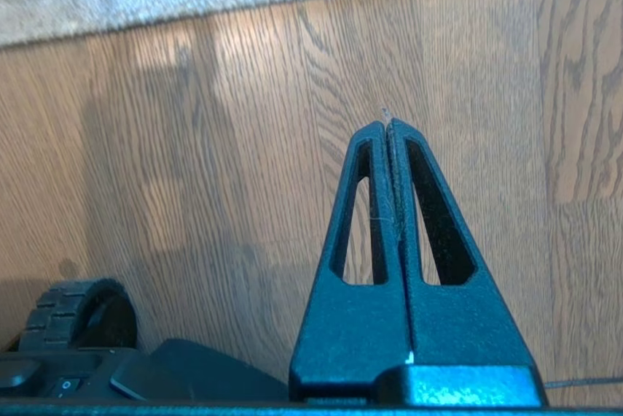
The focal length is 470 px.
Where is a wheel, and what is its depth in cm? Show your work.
Pixel: (82, 316)
Opposite edges: (29, 316), (134, 312)
Apparent size = √((134 − 29)² + (316 − 312)²) = 105 px
True size ≈ 11.3 cm
Distance = focal length × true size / apparent size = 470 × 11.3 / 105 = 50.6 cm
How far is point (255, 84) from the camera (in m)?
0.521
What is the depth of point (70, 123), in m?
0.537
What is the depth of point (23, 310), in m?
0.595
